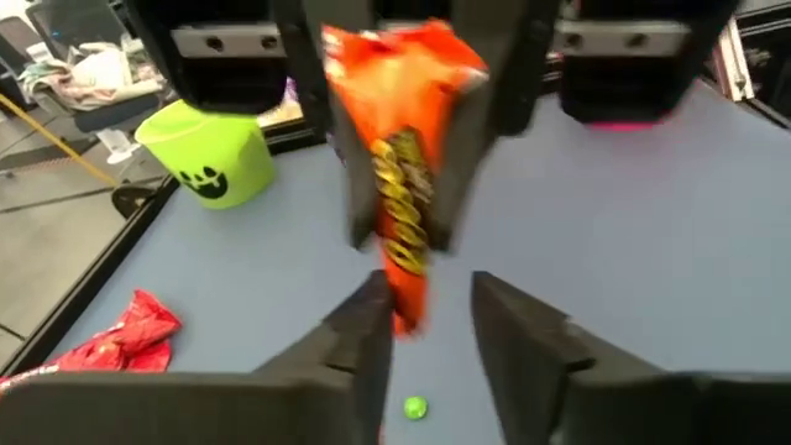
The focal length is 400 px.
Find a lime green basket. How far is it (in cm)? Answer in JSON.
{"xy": [207, 146], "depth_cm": 46.4}
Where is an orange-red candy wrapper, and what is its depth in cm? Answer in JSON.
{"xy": [399, 72], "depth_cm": 8.4}
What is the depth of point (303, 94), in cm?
13.7
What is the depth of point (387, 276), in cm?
9.7
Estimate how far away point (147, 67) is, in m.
2.53
